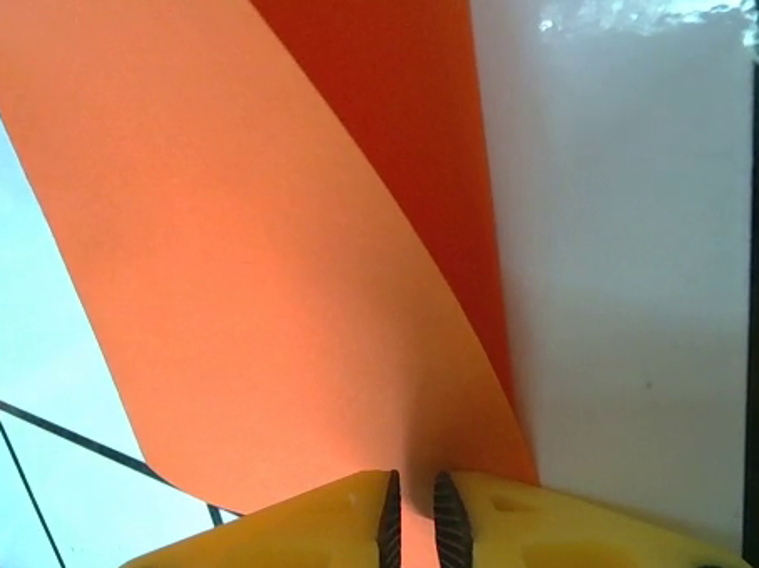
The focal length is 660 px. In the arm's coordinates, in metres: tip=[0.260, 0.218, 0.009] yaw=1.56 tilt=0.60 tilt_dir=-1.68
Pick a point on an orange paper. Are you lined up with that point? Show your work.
Orange paper: at (291, 346)
Where the gripper would land if lowered vertically: (427, 500)
Offset right in the image ≈ -0.023 m
Offset up in the image ≈ 0.018 m
Image right, in the arm's axes = (cos(yaw), sin(yaw)) = (cos(1.56), sin(1.56)) = (0.011, 1.000)
Image up, in the arm's axes = (-sin(yaw), cos(yaw)) = (-1.000, 0.011)
Move = offset right × image right + offset up × image up = -0.023 × (0.011, 1.000) + 0.018 × (-1.000, 0.011) = (-0.018, -0.023) m
Target = tip + move = (0.260, 0.218) + (-0.018, -0.023) = (0.242, 0.195) m
Distance to move = √((-0.018)² + (-0.023)²) = 0.029 m
Lined up (within 0.02 m)? 0.029 ≥ 0.02, so no
